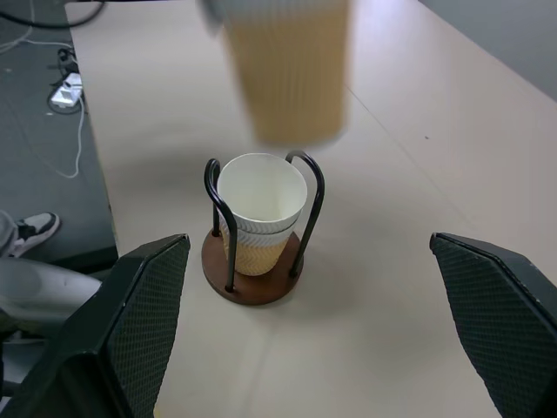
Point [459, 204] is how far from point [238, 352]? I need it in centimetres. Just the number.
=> 33.3
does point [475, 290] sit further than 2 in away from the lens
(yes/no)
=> Yes
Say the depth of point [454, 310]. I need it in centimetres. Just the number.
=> 9.1
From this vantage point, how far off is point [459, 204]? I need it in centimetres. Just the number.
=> 44.1
